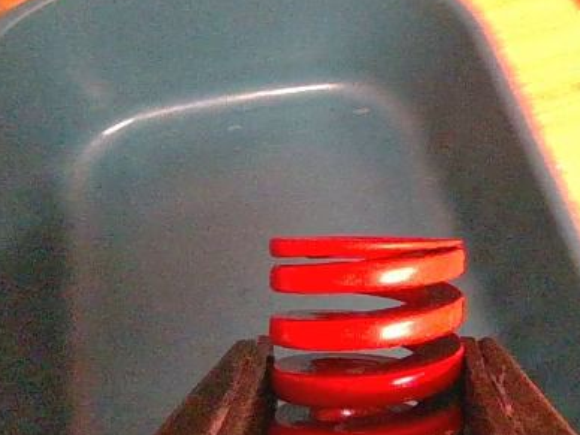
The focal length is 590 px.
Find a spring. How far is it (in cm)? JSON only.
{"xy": [368, 426], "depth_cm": 7.4}
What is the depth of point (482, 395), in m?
0.072
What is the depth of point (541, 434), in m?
0.061
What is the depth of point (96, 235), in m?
0.208
